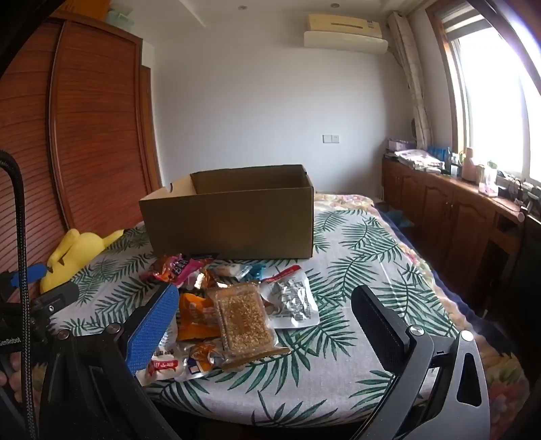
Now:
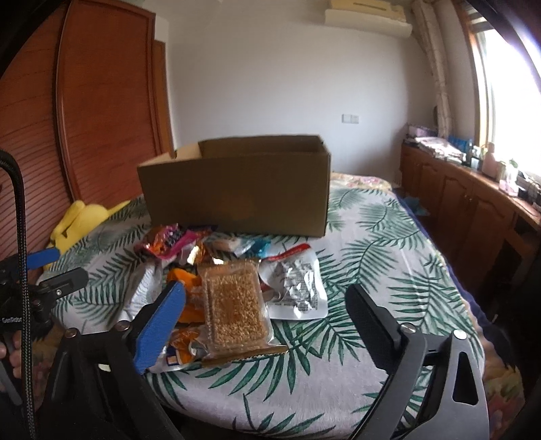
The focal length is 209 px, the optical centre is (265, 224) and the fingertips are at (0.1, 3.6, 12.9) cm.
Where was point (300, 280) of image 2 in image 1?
[295, 295]
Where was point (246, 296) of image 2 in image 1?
[252, 311]
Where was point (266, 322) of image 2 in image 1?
[271, 330]
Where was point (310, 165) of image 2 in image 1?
[295, 197]
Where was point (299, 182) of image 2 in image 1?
[287, 213]
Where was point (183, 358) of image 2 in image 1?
[203, 367]
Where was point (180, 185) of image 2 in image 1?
[180, 219]
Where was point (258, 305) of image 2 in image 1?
[263, 317]
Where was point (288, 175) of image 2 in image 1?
[277, 207]
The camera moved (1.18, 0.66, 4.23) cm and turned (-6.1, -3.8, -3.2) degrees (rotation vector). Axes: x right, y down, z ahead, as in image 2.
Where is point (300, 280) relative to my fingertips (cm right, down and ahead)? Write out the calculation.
Same point in image 1: (295, 295)
Lens distortion: small
With the camera's turn undone = (295, 295) rotated by (6.1, 3.8, 3.2) degrees = (305, 273)
Parallax in y = 273 - 280 = -7 px, too small to triangulate
Estimated depth ≈ 19.4 cm
Right of the camera ≈ 3.4 cm
Down from the camera ≈ 5.4 cm
From the fingertips = (right, down, depth) - fingertips = (3.4, 5.4, 19.4) - (0.1, 3.6, 12.9) = (3.3, 1.8, 6.5) cm
Would the fingertips close on that exact spot? no
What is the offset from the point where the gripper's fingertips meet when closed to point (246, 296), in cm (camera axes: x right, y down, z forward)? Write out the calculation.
Same point in image 1: (252, 311)
Lens distortion: small
With the camera's turn undone = (252, 311) rotated by (6.1, 3.8, 3.2) degrees = (262, 285)
Parallax in x = 262 - 246 = 16 px
Pixels from centre = 262 - 265 = -3 px
Depth = (focal length · move right - pixels from centre · move ahead) / parallax = (209 · 1.18 - (-3) · 4.23) / 16 = (246.62 - (-12.69)) / 16 = 259.31 / 16 = 16.2 cm
Right of the camera ≈ -1.6 cm
Down from the camera ≈ 5.9 cm
From the fingertips = (right, down, depth) - fingertips = (-1.6, 5.9, 16.2) - (0.1, 3.6, 12.9) = (-1.7, 2.3, 3.3) cm
Would the fingertips close on that exact spot? no
